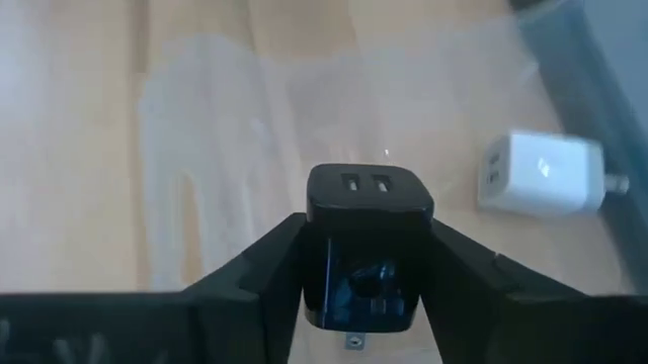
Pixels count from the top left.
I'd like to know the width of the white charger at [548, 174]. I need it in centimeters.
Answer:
3.9 cm
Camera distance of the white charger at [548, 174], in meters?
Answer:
0.138 m
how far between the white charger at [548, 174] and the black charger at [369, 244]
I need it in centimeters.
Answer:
10.1 cm
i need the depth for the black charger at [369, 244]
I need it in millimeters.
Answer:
84 mm
